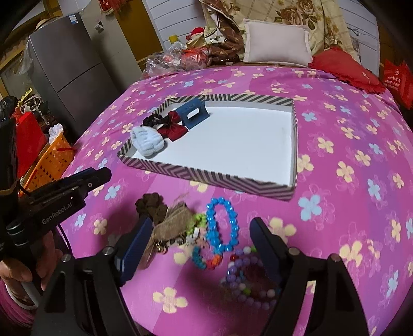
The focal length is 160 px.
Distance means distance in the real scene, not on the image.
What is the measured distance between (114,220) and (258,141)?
0.294 meters

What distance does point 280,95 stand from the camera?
1.135ft

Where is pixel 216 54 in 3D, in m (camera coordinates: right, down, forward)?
(0.099, -0.711, 0.711)

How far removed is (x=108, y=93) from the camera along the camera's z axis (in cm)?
115.6

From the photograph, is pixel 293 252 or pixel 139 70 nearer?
pixel 293 252

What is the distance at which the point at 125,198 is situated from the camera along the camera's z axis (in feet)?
0.899

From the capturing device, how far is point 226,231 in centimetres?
18.9

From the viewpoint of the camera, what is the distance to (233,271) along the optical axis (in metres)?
0.146

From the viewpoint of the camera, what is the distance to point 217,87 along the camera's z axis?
42.6 centimetres

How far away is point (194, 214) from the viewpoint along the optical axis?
0.203 metres

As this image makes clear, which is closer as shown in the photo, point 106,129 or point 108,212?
point 108,212

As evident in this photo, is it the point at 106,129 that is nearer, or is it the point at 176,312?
the point at 176,312

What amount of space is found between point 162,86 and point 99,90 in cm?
90.8

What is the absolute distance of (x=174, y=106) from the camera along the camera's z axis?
16.66 inches

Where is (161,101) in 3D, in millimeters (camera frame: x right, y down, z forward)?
(-135, -271, 512)

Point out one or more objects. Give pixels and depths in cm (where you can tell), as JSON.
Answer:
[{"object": "white floor", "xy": [215, 146], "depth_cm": 28.5}, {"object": "dark red satin bow", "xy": [173, 126], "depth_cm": 34.0}, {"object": "bright blue faceted bead bracelet", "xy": [222, 225]}, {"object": "purple-and-white bead bracelet", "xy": [245, 284]}, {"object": "fuzzy brown fabric scrunchie", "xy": [151, 208], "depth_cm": 22.1}, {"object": "pale blue plush headband", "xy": [148, 142], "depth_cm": 29.7}]

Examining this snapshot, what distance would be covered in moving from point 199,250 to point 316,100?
0.450 m

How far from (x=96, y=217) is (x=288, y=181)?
0.351m
